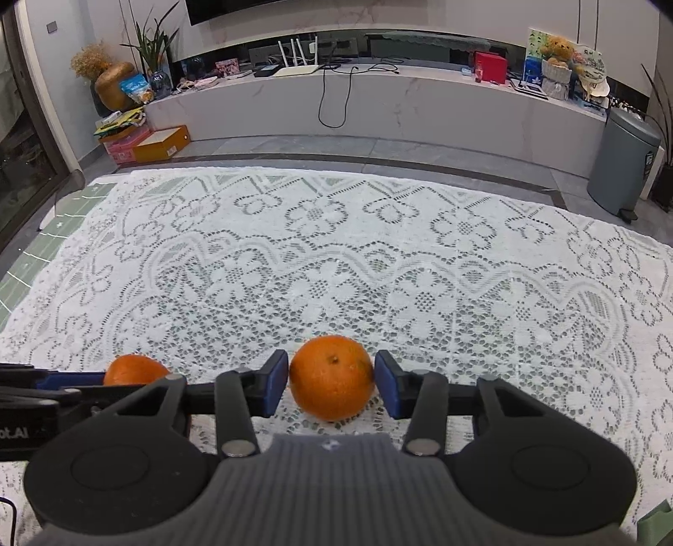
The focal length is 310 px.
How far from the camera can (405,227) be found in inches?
10.54

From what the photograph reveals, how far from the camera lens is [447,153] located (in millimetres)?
1164

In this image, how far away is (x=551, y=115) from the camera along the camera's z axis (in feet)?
2.932

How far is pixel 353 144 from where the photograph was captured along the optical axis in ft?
4.140

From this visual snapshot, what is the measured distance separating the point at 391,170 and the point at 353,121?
34.1 centimetres

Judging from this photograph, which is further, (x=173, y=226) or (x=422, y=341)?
(x=173, y=226)

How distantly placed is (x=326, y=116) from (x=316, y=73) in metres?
0.209

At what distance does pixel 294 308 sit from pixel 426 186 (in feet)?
0.634

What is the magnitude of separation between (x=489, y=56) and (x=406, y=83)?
0.407 metres

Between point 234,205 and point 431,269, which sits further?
point 234,205

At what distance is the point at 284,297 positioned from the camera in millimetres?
230

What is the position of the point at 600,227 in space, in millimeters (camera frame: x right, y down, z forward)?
(294, -61, 247)

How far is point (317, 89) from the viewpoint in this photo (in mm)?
1167

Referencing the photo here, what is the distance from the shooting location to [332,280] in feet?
0.778

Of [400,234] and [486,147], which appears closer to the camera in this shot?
[400,234]

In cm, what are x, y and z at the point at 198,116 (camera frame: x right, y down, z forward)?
(-72.0, -90.0, 142.3)

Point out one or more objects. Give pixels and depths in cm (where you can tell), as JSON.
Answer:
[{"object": "grey cylindrical pedal bin", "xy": [622, 164]}, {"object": "green gridded mat", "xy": [63, 227], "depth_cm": 37.1}, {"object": "long pale marble-look bench", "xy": [378, 105], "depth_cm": 114.8}]

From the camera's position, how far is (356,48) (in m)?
1.184
